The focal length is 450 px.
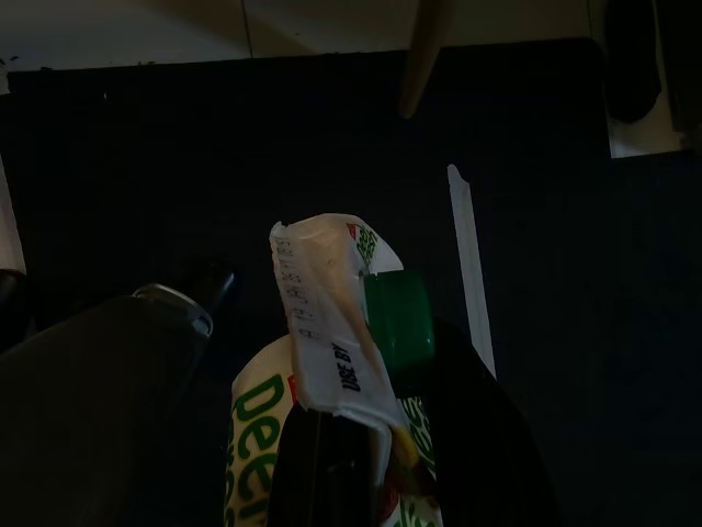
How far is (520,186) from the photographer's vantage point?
0.719 m

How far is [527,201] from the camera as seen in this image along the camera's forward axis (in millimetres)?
721

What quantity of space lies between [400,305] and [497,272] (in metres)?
0.672

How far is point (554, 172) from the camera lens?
0.729 m

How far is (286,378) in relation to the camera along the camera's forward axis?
0.117 meters

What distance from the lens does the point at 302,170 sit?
26.42 inches

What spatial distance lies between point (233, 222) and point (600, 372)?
0.662 meters

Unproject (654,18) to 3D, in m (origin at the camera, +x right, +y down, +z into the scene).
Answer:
(0.501, -0.402, 0.748)

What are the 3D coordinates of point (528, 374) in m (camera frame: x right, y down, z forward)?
(0.281, 0.198, 0.724)

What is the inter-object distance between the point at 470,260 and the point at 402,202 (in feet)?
0.477

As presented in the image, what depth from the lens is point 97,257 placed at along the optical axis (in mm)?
624

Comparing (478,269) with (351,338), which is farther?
(478,269)

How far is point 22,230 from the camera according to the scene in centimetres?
60.3

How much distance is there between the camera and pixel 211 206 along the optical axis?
0.651 m

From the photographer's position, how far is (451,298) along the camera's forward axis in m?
0.704

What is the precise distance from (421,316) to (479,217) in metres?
0.661

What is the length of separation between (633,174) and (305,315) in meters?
0.855

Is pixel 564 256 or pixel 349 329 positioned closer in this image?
pixel 349 329

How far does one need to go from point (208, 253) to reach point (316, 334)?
0.622 metres

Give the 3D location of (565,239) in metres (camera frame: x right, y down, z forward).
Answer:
(0.347, -0.026, 0.734)

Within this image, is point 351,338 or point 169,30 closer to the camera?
point 351,338
